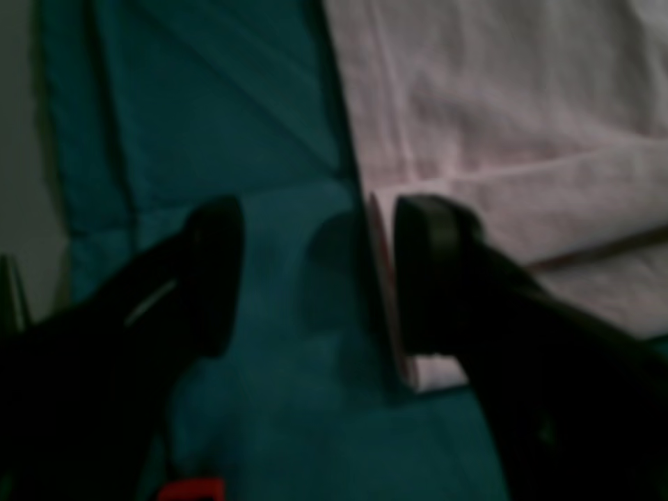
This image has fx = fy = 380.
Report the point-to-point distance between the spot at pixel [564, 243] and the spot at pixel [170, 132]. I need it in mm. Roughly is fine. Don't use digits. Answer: One hundred eighty-eight millimetres
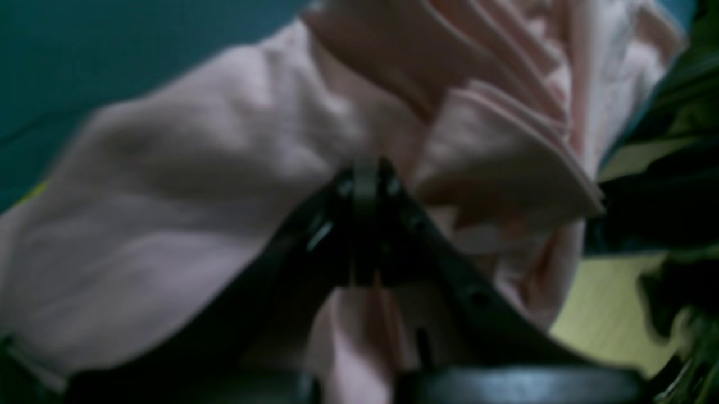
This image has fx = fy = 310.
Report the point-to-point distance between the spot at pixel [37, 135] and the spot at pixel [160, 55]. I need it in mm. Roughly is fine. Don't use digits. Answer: Sixty-one millimetres
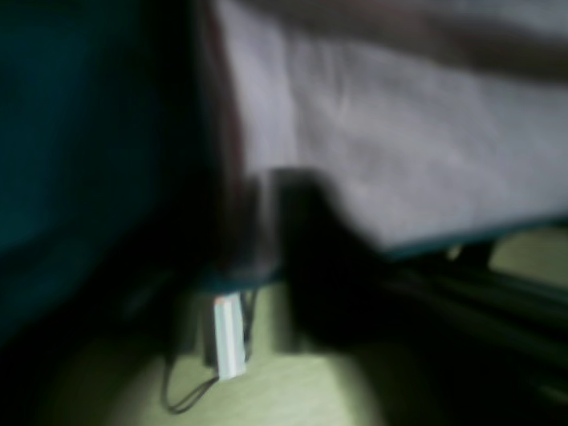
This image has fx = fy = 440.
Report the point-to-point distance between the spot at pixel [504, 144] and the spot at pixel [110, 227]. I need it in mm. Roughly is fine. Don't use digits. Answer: One hundred fifty-six millimetres
